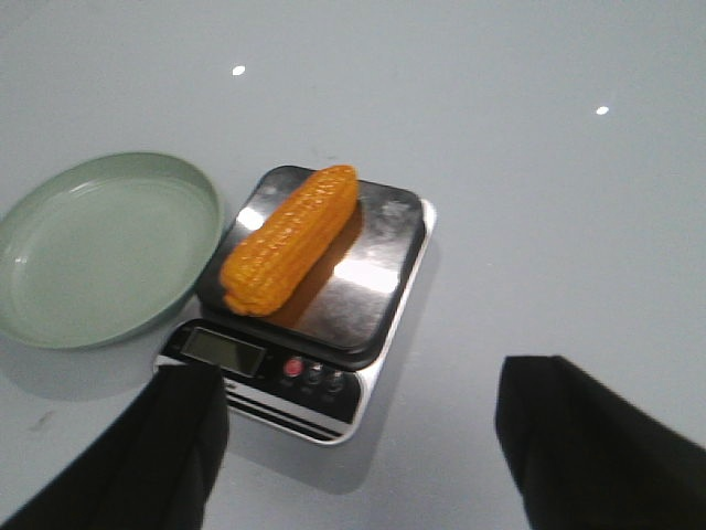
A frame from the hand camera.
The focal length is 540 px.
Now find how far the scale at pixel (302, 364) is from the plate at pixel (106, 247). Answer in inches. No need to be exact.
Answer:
8 inches
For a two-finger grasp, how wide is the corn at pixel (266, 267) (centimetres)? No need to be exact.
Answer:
4 centimetres
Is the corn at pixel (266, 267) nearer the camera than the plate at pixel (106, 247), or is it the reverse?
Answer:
the corn
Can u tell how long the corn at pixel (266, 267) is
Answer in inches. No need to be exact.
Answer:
5 inches
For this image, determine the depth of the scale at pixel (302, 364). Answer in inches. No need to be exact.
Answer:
14 inches
